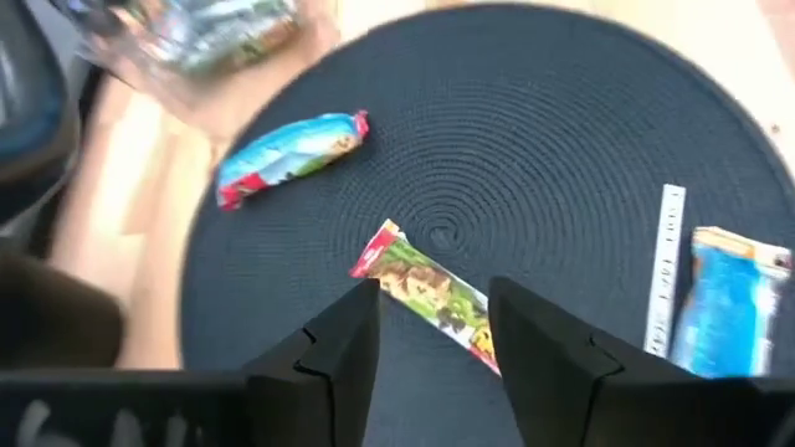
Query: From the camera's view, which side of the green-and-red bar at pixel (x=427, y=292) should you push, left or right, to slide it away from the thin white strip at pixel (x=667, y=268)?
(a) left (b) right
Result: b
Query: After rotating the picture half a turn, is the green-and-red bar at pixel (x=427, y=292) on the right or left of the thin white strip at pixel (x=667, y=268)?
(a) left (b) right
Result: b
